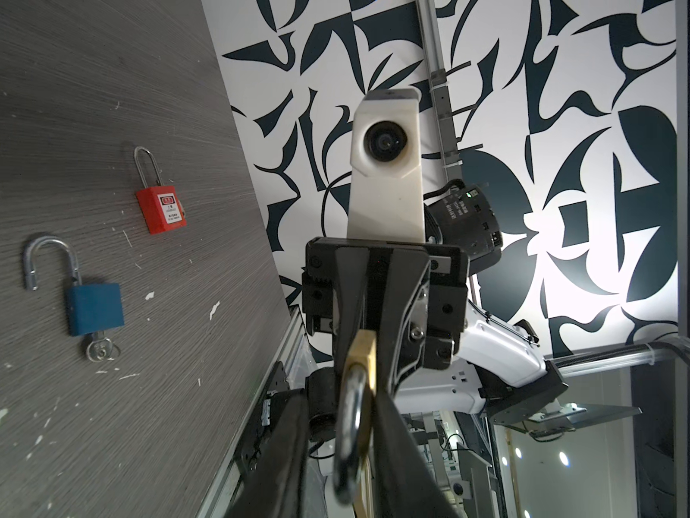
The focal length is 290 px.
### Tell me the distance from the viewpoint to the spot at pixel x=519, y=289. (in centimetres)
Roughly 73.3 cm.

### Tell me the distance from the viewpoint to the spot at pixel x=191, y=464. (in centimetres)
Roughly 30.8 cm.

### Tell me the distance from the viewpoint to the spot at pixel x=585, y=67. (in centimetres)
Roughly 61.2 cm.

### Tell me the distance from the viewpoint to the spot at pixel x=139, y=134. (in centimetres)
Roughly 32.0 cm.

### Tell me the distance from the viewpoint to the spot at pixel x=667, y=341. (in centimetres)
Roughly 73.6 cm.

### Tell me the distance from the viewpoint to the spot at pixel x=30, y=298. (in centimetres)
Roughly 19.1 cm.

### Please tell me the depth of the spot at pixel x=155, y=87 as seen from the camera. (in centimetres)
Around 36.3 cm.

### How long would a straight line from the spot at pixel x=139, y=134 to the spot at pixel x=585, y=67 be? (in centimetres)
Just about 83.7 cm.

